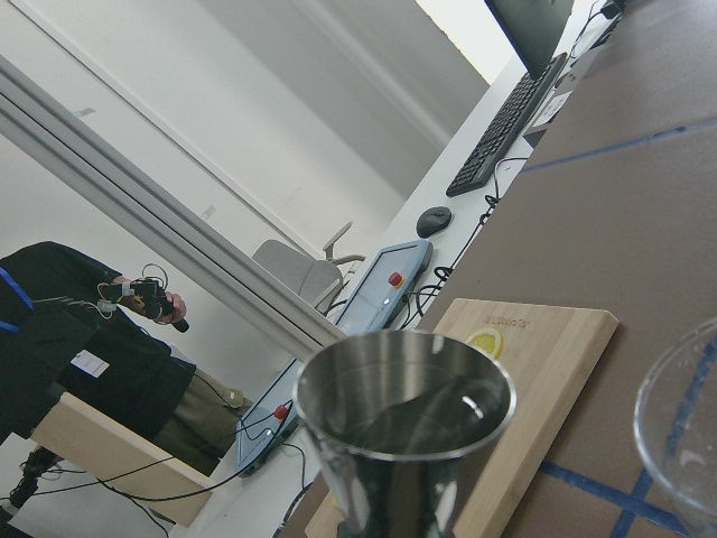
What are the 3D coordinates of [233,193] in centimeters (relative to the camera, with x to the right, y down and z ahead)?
(-60.6, -38.1, 252.1)

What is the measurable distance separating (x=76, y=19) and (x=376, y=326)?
2.164 metres

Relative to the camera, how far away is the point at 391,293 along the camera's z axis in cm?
106.5

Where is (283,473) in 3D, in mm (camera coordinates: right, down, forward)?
(-142, 382, 989)

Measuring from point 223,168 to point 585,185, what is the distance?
2.123 metres

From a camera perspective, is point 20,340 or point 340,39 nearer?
point 20,340

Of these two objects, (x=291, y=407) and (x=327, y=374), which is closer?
(x=327, y=374)

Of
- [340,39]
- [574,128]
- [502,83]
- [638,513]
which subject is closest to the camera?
[638,513]

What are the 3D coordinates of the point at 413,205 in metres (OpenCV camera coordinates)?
(0.151, -0.182, 1.429)

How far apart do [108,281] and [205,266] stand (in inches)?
48.76

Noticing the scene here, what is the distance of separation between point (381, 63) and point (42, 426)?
2.035m

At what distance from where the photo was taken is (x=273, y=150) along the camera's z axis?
2.603 m

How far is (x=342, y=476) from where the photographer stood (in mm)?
167

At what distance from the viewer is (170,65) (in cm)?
242.0

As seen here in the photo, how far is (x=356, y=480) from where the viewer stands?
0.164 meters

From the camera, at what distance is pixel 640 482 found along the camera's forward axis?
13.62 inches

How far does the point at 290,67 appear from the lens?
2639 mm

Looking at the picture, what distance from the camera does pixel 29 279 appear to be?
61.85 inches

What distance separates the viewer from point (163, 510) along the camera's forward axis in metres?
1.154

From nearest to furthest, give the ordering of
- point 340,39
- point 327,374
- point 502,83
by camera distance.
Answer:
point 327,374 → point 502,83 → point 340,39

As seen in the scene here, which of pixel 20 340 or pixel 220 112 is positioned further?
pixel 220 112

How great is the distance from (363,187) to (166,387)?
5.224 ft

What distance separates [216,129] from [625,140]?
218.3 centimetres
